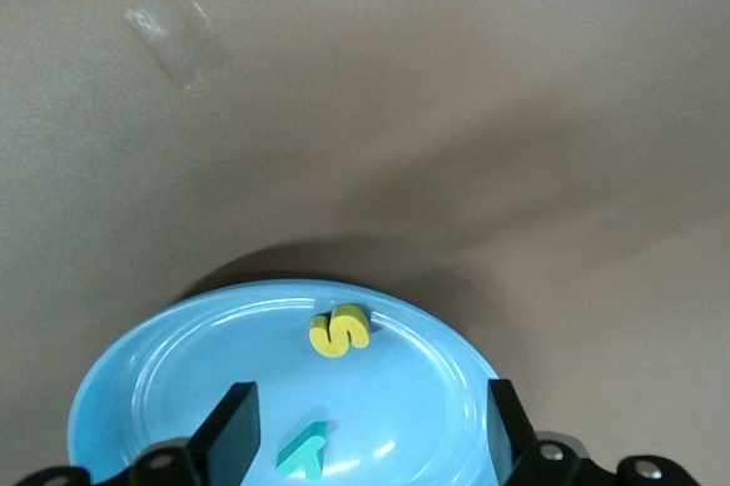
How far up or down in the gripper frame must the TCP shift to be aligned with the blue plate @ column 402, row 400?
down 3.1cm

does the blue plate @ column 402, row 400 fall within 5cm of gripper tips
no

